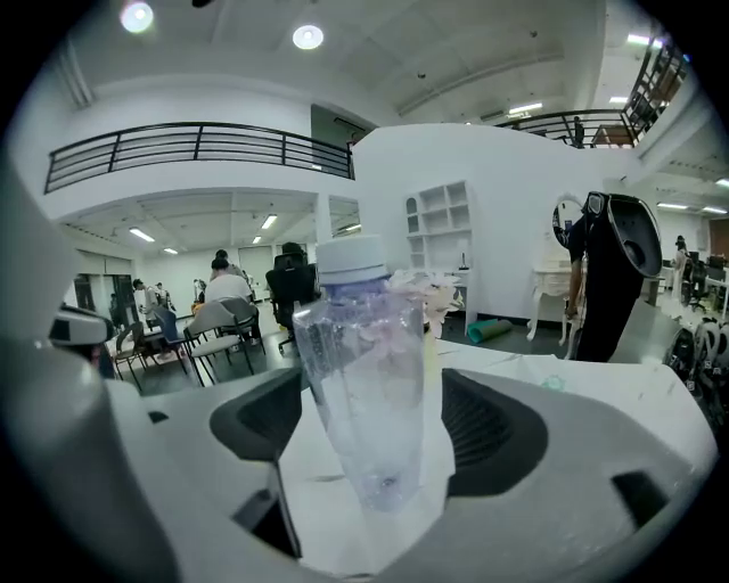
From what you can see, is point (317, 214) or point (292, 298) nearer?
point (292, 298)

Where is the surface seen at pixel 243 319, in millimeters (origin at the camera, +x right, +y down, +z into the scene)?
(-1407, 378, 1695)

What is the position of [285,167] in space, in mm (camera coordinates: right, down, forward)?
(-1490, -2155, 2607)

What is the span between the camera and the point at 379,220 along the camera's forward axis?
127.79 inches

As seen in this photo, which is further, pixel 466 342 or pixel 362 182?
pixel 362 182

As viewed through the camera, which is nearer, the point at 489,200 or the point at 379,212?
the point at 489,200

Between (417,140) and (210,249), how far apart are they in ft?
24.940

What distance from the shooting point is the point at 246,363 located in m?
1.690

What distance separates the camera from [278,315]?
6.155 ft

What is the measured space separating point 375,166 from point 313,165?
135.6 centimetres

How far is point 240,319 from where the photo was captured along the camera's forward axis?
1.666 metres

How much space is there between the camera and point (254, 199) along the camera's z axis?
2.876 m

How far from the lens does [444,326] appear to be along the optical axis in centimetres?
223.2

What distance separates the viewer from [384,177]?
2.946 metres

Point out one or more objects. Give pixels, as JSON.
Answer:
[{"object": "bottle", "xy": [371, 377]}]

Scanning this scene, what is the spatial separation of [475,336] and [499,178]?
199.2 centimetres

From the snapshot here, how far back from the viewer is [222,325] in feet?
4.640

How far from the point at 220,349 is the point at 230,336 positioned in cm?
18.4
